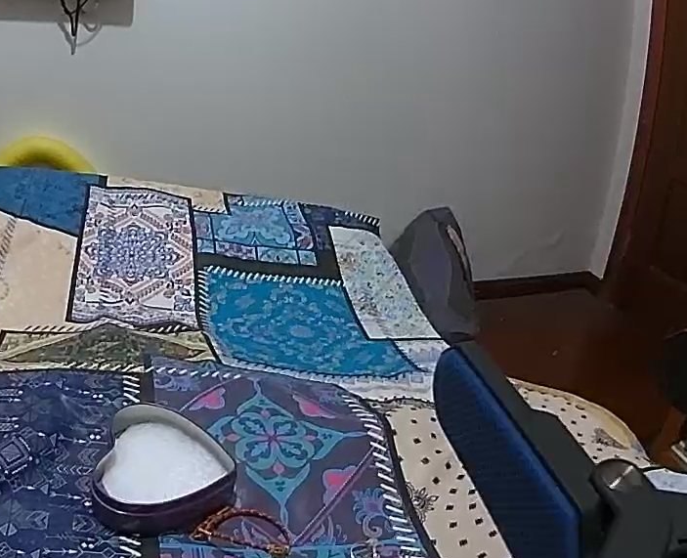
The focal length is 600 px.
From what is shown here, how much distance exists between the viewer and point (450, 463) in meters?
0.498

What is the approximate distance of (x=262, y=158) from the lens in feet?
5.533

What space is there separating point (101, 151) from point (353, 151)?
2.438 feet

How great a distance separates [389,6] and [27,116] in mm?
1082

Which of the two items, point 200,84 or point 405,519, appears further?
point 200,84

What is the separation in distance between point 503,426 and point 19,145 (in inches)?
63.64

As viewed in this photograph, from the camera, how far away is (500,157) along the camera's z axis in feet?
6.612

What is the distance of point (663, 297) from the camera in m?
2.017

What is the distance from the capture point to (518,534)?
90mm

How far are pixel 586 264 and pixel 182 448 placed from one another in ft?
7.629

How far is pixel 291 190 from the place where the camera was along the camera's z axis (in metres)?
1.764

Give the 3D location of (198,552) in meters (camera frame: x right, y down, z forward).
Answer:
(-0.084, 0.186, 0.366)

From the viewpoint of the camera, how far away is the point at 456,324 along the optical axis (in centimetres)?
171.9

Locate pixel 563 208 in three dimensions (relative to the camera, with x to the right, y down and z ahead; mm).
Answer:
(872, -237, 2239)

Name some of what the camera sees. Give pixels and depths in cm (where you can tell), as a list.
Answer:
- beaded bracelet (241, 528)
- heart-shaped tin (163, 469): 39.9 cm
- bed (23, 251): 72.6 cm

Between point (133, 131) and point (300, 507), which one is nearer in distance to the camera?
point (300, 507)

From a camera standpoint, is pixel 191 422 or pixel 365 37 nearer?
pixel 191 422

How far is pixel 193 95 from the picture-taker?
1.531 m
